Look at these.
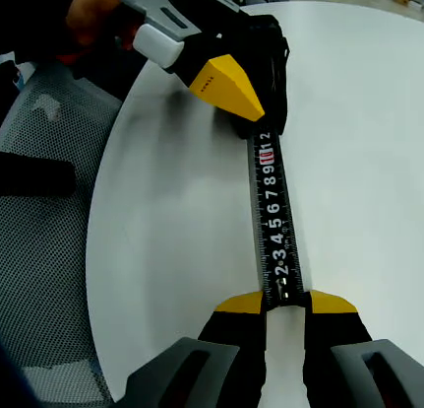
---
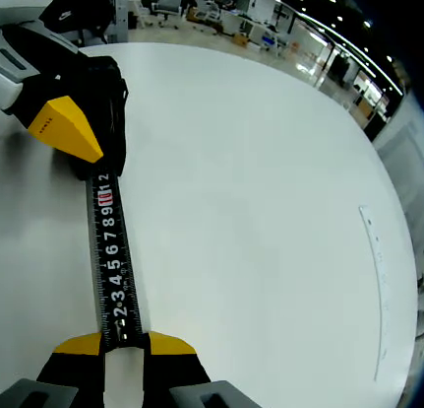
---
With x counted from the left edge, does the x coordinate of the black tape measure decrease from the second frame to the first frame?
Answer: no
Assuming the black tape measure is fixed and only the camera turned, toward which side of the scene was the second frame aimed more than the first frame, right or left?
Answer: right
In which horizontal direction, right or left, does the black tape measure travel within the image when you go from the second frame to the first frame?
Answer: right
